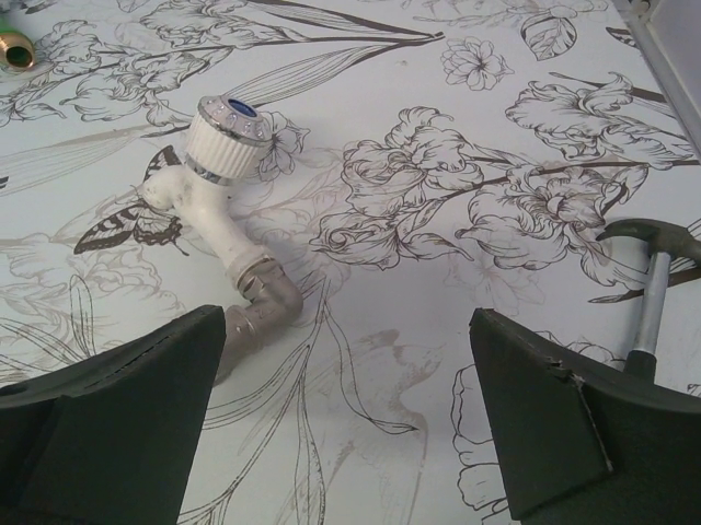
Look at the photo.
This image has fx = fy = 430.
The point at (x=290, y=35) sits 34.9 cm from the camera.
Measured point to point, the point at (x=290, y=35) and the point at (x=552, y=323) are 29.5 cm apart.
Comparing how far the point at (x=21, y=33) and the point at (x=377, y=258) are from the camera, the nearer is the point at (x=377, y=258).
Relative to the camera, the point at (x=510, y=386) sits at a depth of 11.4 cm.
In terms of distance to the camera, between the point at (x=558, y=497) and the point at (x=552, y=323) the larger belongs to the point at (x=552, y=323).
The point at (x=176, y=218) appears at a camera distance of 25.9 cm.
